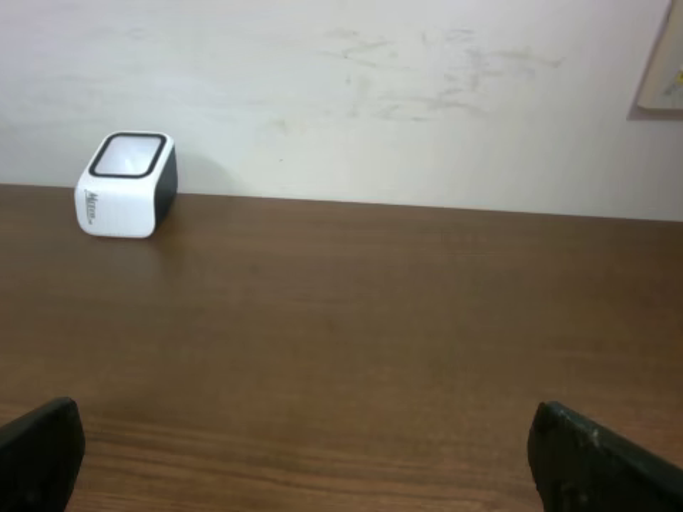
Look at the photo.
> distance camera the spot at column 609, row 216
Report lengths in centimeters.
63.8
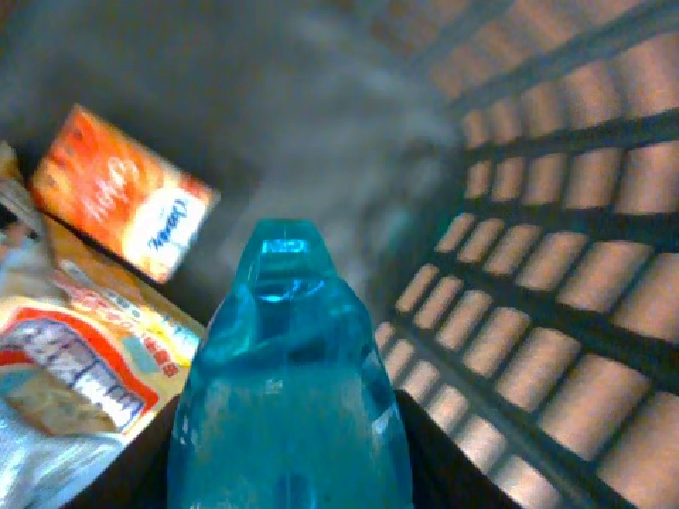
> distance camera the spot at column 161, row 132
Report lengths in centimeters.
23.0
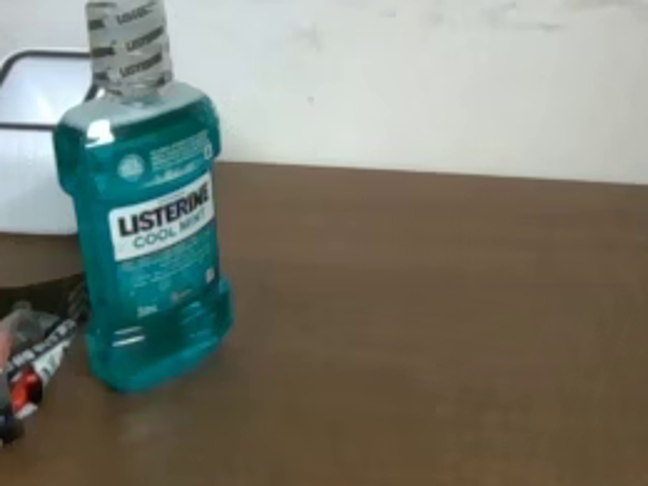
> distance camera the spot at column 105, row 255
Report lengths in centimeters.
35.5
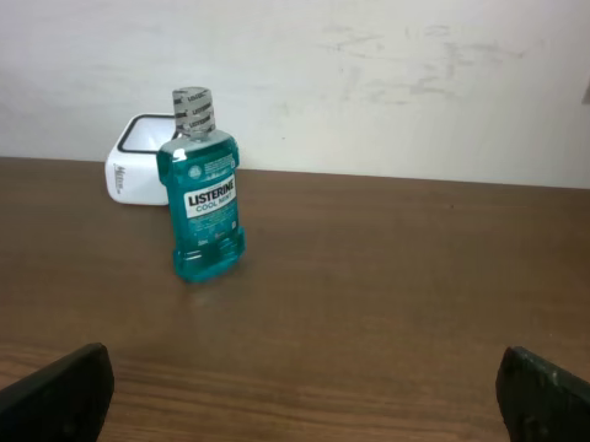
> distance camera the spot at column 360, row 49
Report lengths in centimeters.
53.9
